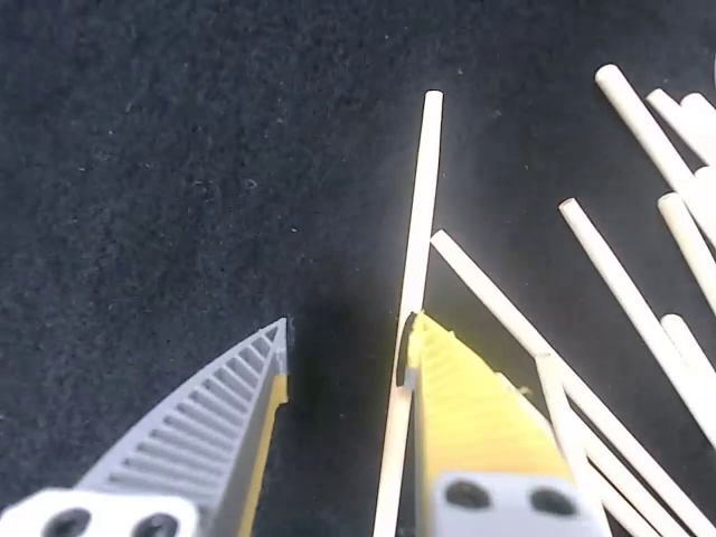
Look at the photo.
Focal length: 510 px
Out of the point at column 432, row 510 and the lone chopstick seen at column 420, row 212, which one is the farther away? the lone chopstick seen at column 420, row 212
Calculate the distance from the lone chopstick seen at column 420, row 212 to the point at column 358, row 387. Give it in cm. approximately 5.0 cm
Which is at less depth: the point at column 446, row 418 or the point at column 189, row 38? the point at column 446, row 418
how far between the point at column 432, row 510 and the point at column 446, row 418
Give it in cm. approximately 2.1 cm
